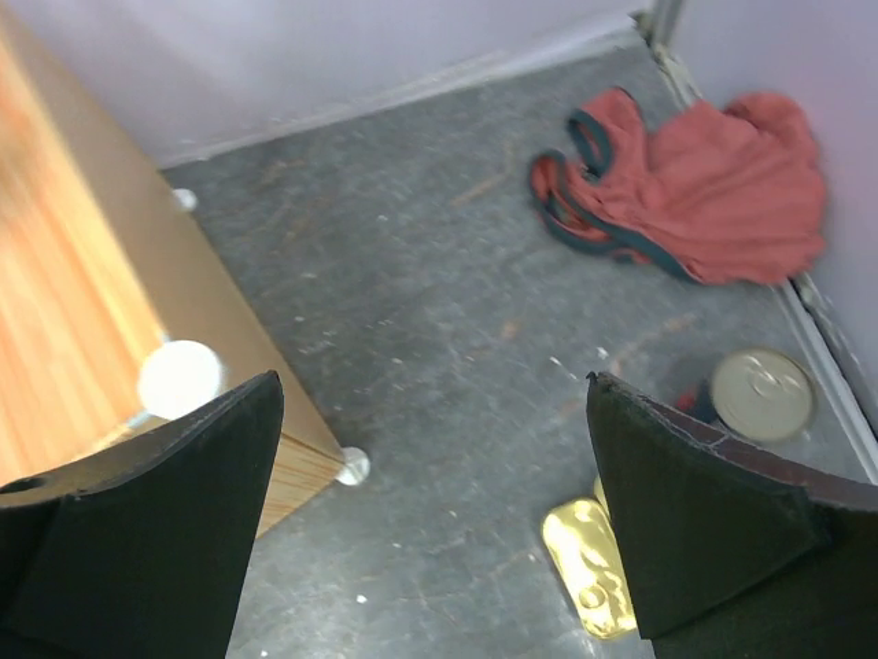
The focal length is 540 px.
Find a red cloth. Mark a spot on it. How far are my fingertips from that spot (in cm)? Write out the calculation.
Where the fingertips would meet: at (432, 391), depth ≈ 14.9 cm
Red cloth: at (723, 188), depth ≈ 52.8 cm
Forward = object depth − fingertip depth = 52.8 − 14.9 = 37.9 cm
Right of the fingertips ≈ 28.5 cm
Down from the fingertips ≈ -15.8 cm
Distance = √(forward² + right² + down²) = √(37.9² + 28.5² + (-15.8)²) = 50.0 cm
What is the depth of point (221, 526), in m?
0.109
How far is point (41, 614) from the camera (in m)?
0.063
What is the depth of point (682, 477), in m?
0.092
